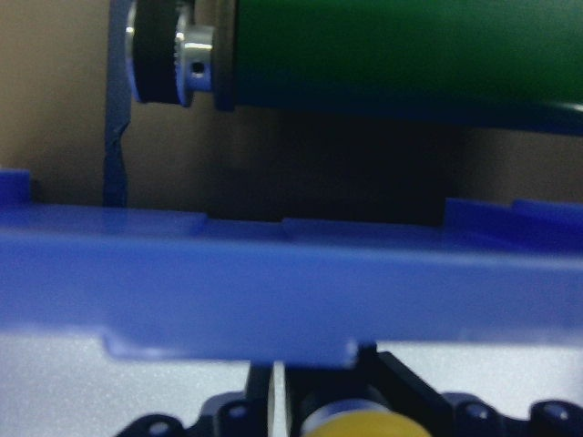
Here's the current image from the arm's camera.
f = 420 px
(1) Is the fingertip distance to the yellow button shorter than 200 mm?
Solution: yes
